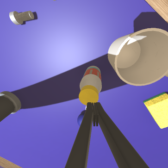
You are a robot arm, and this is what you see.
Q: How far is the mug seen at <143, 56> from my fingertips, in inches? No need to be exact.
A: 7
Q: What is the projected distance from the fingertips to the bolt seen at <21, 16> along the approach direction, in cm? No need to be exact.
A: 14
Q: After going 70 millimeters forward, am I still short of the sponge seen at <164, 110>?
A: Yes
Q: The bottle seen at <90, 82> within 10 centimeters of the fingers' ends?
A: Yes
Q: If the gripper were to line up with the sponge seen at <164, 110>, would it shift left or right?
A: right
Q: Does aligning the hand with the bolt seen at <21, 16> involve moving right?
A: No
